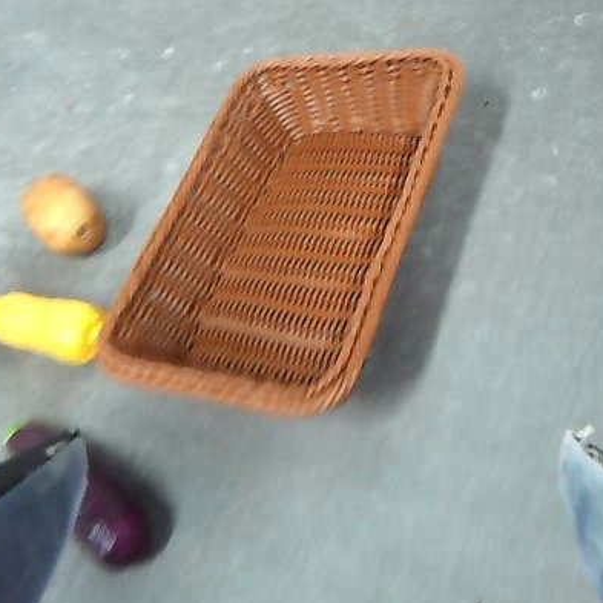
Would you advise leaving a bigger empty area for the basket located at <250, 301> than for the potato on a desk?
Answer: yes
In the sentence 'the basket located at <250, 301> is ___ than the potato', which word makes the sentence false, smaller or bigger?
Answer: smaller
Is the horizontal gap from the potato to the right edge bigger than half the image width?
Answer: yes
